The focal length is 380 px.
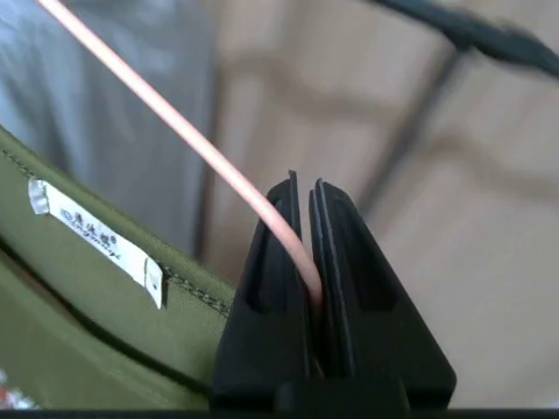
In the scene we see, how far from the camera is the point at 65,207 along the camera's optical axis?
149 millimetres

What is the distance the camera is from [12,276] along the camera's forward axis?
7.64 inches

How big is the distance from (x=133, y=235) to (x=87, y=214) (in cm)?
2.4

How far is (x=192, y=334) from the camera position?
5.32 inches

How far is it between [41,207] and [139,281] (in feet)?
0.20

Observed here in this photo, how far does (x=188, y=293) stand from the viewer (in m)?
0.13

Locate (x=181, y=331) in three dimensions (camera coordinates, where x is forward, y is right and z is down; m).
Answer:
(0.137, -0.036, 0.045)

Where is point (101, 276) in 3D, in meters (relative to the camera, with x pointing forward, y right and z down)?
(0.154, -0.073, 0.028)

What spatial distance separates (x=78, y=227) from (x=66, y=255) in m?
0.02

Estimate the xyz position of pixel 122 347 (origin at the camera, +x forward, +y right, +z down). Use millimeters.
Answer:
(168, -70, 62)

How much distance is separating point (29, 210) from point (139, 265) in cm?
7.2

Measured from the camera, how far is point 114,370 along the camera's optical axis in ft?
0.56

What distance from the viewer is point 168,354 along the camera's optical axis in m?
0.15

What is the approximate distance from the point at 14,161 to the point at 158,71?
0.54 metres

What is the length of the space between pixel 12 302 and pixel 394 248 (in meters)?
0.73

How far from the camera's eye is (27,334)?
0.688 feet

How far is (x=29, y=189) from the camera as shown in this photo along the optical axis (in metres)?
0.16

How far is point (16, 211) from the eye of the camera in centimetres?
17.6
